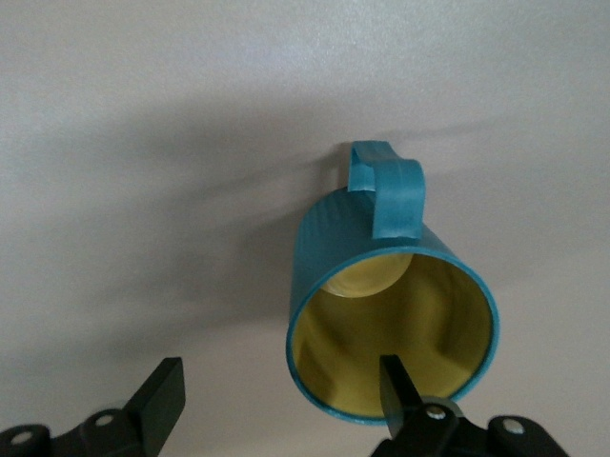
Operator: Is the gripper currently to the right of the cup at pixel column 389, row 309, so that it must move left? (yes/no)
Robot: No.
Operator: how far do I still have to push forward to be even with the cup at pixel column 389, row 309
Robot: 0.054 meters.
